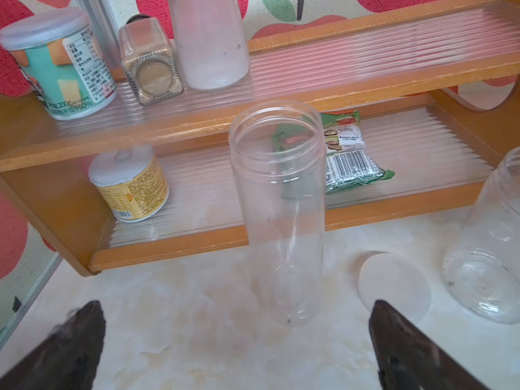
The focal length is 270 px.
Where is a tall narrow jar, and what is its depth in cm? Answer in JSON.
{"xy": [276, 211], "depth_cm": 15.2}
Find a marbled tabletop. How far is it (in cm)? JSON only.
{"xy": [191, 341], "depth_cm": 23.9}
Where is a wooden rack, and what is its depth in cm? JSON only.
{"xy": [149, 135], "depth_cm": 19.7}
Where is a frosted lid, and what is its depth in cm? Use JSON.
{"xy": [395, 287], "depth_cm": 24.3}
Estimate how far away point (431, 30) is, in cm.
26.0
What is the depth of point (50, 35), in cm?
20.7
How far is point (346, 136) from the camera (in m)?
0.340
